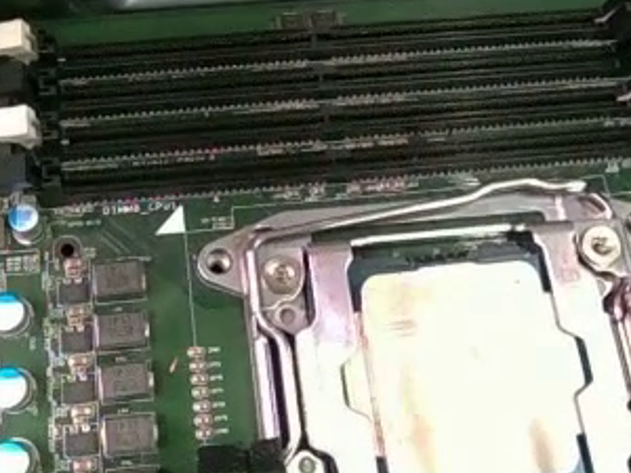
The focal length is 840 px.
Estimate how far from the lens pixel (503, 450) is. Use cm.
17.4 cm
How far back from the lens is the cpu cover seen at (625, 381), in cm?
18.4 cm
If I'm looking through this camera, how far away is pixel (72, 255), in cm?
17.5 cm
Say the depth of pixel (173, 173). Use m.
0.181 m
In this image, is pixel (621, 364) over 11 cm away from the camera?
yes
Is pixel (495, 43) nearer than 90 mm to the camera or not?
no
